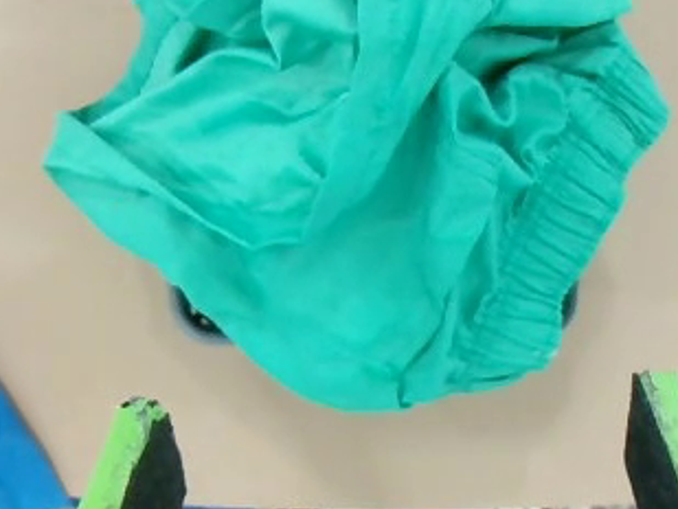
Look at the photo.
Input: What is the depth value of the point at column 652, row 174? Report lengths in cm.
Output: 51.7 centimeters, roughly.
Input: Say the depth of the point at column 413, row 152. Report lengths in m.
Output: About 0.297 meters.
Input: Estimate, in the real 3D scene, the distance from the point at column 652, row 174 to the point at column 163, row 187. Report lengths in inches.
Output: It comes to 13.3 inches.
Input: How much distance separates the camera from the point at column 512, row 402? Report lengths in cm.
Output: Roughly 56.8 centimeters.
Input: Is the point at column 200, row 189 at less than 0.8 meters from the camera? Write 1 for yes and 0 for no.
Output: 1
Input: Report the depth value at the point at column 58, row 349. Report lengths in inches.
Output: The depth is 23.1 inches.
